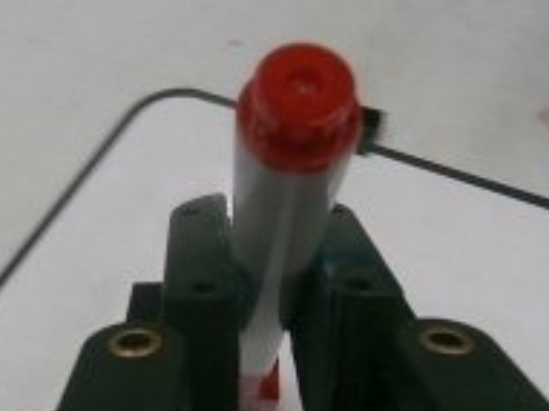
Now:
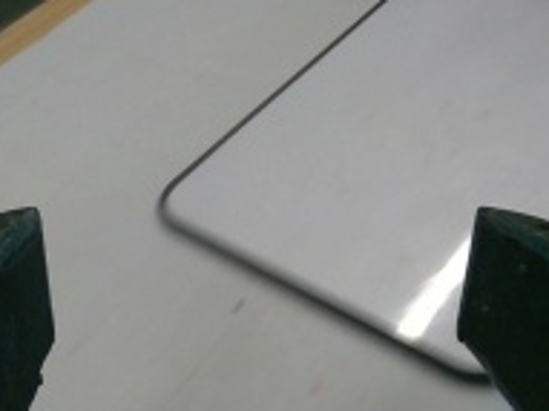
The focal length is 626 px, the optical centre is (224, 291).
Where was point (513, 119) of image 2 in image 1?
out of view
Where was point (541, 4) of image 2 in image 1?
hidden
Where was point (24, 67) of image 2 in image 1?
out of view
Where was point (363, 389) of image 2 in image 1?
out of view
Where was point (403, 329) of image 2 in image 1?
out of view
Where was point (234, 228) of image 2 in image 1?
out of view
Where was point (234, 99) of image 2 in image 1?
out of view
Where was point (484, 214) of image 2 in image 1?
on the gripper
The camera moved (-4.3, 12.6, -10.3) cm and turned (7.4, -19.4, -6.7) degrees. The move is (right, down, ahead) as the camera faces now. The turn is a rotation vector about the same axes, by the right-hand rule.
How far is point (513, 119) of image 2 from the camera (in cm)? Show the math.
In image 1: out of view, so can't triangulate
Estimated depth ~ 23.6 cm
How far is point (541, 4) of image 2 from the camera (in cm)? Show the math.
In image 1: hidden, so can't triangulate
Estimated depth ~ 28.0 cm
